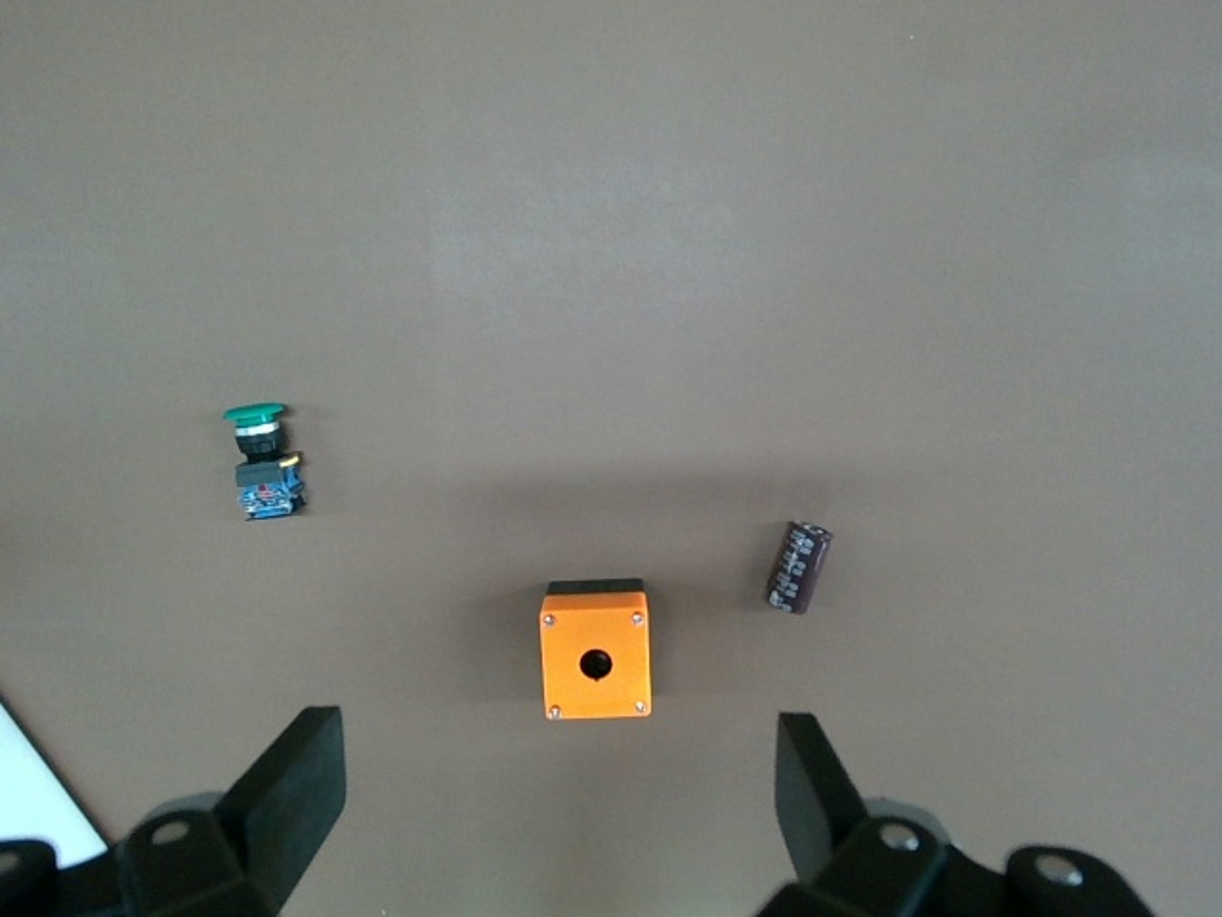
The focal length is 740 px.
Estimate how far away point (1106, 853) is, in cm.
59.3
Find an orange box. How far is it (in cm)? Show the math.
Location: (592, 619)
Edge pixels: (592, 582), (597, 717)
Span in the image = √((597 − 592)² + (717 − 582)²) = 135 px
Physical span ≈ 9.3 cm
Depth = focal length × physical span / span in the image = 740 × 9.3 / 135 = 51.0 cm
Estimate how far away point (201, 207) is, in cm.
50.5
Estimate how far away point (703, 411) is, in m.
0.531
